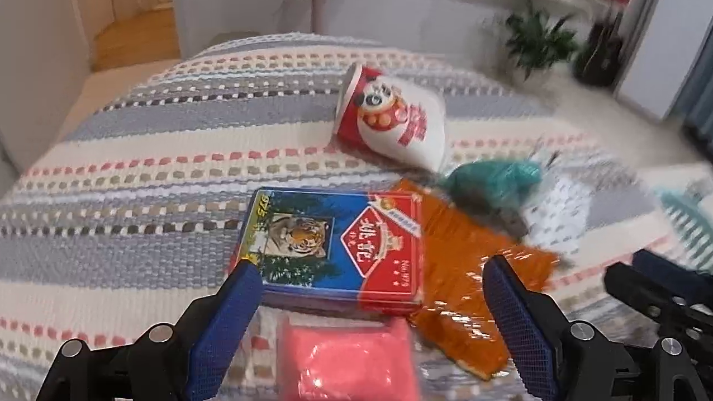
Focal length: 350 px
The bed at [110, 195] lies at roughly eighteen centimetres from the camera.
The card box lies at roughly fifteen centimetres from the camera.
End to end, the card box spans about nine centimetres.
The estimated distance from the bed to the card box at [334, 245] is sixteen centimetres.
